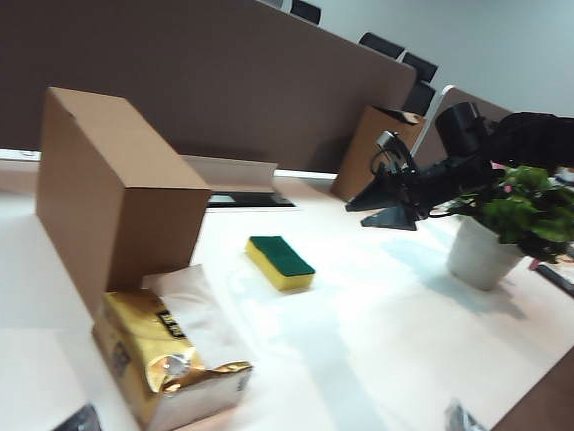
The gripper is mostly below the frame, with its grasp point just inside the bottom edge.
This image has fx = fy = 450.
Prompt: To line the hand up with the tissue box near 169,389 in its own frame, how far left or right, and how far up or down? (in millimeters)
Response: 116 millimeters to the left / 214 millimeters down.

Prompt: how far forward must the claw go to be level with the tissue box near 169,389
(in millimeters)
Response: 207 millimeters.

